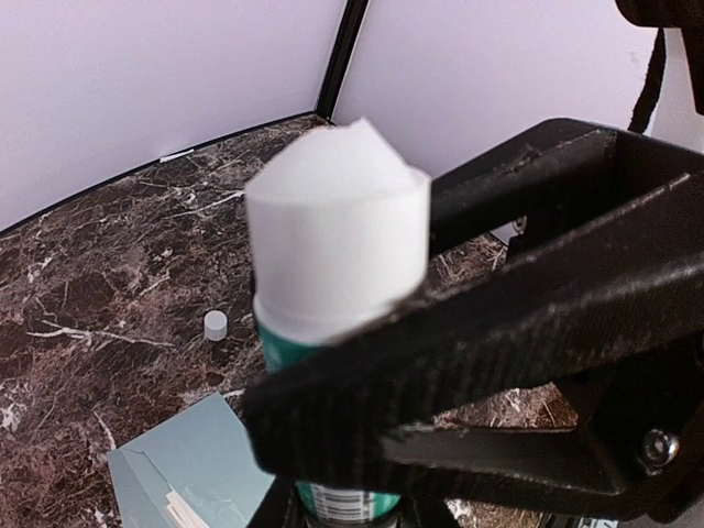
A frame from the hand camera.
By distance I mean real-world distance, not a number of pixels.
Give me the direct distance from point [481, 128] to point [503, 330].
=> 676mm.
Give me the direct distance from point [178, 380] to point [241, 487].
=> 118mm.
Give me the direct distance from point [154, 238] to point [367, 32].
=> 581mm.
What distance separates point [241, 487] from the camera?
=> 278mm.
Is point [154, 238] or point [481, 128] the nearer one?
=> Point [154, 238].
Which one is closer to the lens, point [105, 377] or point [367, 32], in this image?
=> Point [105, 377].
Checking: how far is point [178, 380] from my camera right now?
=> 328mm.
